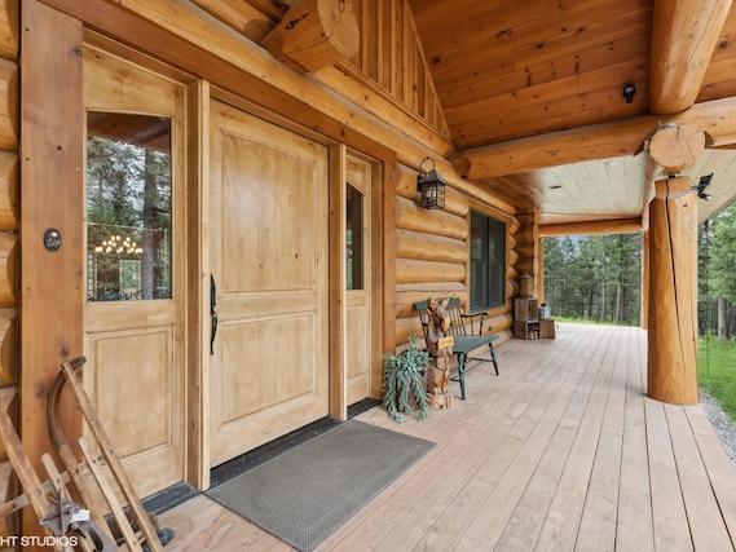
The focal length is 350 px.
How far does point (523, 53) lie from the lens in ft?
11.3

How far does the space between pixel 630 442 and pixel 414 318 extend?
2096 millimetres

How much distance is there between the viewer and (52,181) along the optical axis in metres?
1.42

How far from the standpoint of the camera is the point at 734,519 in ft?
5.42

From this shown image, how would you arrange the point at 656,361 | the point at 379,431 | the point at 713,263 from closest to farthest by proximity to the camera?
the point at 379,431 < the point at 656,361 < the point at 713,263

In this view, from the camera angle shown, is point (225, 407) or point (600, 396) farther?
point (600, 396)

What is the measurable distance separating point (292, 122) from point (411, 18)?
86.9 inches

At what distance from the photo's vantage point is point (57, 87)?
1424 millimetres

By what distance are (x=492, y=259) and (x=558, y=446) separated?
4045 mm

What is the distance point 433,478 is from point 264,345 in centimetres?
137

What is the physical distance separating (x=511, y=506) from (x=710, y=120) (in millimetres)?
3690

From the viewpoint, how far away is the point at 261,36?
222 centimetres

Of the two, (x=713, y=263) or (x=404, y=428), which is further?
(x=713, y=263)

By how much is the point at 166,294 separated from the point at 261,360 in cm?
78

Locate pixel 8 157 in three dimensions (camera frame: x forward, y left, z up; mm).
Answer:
(1339, 1284, 426)

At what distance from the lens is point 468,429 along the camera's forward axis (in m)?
2.68

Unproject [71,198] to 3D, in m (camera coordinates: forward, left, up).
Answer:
(1.47, 1.17, 0.31)

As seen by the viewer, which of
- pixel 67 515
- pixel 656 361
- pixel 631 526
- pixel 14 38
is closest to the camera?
pixel 67 515

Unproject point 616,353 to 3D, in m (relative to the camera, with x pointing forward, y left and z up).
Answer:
(5.36, -3.90, -1.22)

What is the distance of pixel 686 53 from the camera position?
7.51ft

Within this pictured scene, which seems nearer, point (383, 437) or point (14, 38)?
point (14, 38)

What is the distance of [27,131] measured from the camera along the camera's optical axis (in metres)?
1.35

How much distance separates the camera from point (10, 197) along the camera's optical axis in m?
1.34
